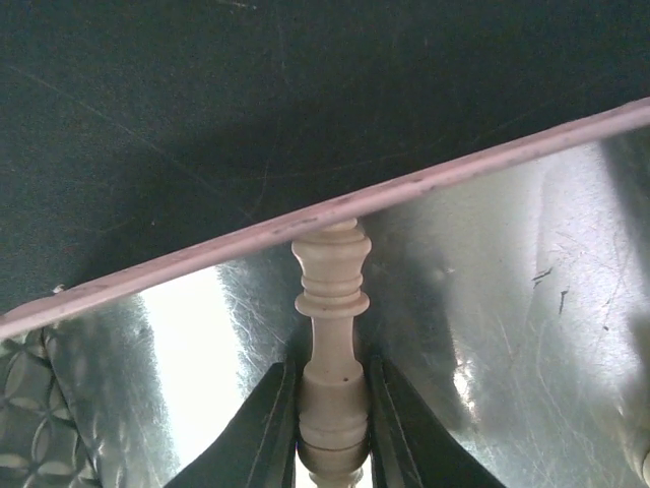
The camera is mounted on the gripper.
| the spot at pixel (18, 226) depth from viewpoint | 0.100m |
| the spot at pixel (66, 205) distance from lens | 0.099m |
| the spot at pixel (66, 205)–the spot at pixel (300, 63) distance | 0.068m |
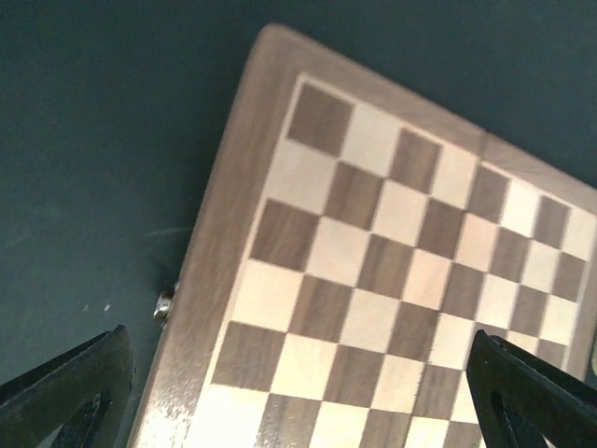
| the spot at pixel (528, 83) depth from viewpoint | 0.265m |
| the spot at pixel (469, 75) distance from lens | 0.245m |
| the spot at pixel (72, 98)–the spot at pixel (469, 75) distance | 0.238m |
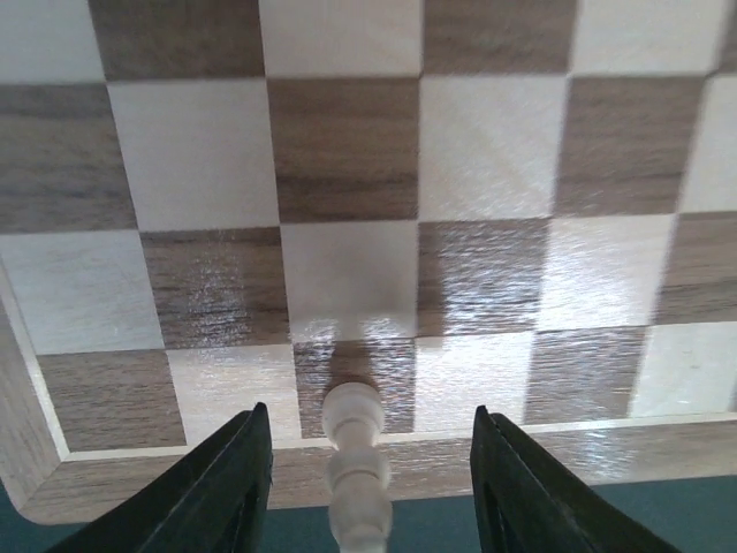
| the spot at pixel (521, 32) depth from viewpoint | 0.088m |
| the spot at pixel (590, 252) distance from lens | 0.107m |
| the spot at pixel (83, 421)–the spot at pixel (639, 227) distance | 0.146m |
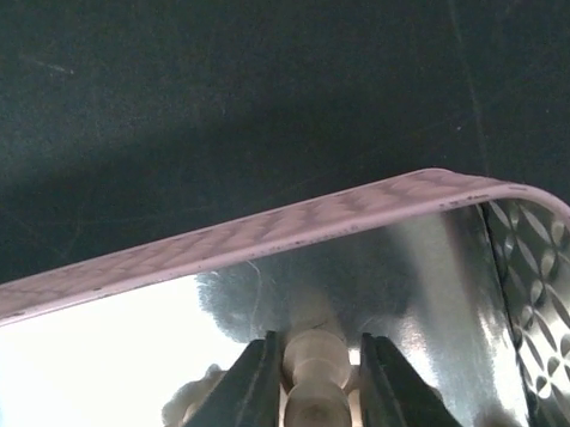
| the spot at pixel (335, 67) depth from viewpoint | 0.117m |
| the spot at pixel (466, 107) distance from lens | 0.116m |
| the spot at pixel (23, 184)–the spot at pixel (335, 67) distance | 0.086m |
